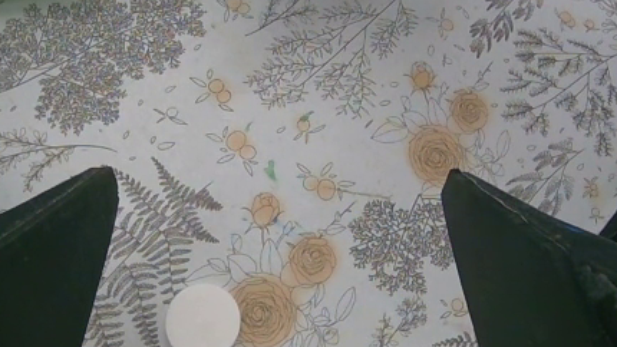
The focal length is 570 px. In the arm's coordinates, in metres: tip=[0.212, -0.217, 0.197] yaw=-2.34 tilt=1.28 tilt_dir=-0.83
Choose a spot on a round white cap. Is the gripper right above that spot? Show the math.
Round white cap: at (203, 317)
Where the gripper would land: (216, 270)
Gap right in the image: about -0.007 m
Gap up in the image: about -0.025 m
Image right, in the arm's axes = (cos(yaw), sin(yaw)) = (cos(-2.34), sin(-2.34)) = (-0.696, -0.718)
Image up, in the arm's axes = (-sin(yaw), cos(yaw)) = (0.718, -0.696)
Move = gap right * image right + gap up * image up = -0.007 * (-0.696, -0.718) + (-0.025) * (0.718, -0.696) = (-0.013, 0.022) m
Target = tip + move = (0.212, -0.217) + (-0.013, 0.022) = (0.199, -0.195) m
Length of the move = sqrt((-0.013)^2 + 0.022^2) = 0.026 m
Lined up (within 0.02 m)? 0.026 >= 0.02, so no
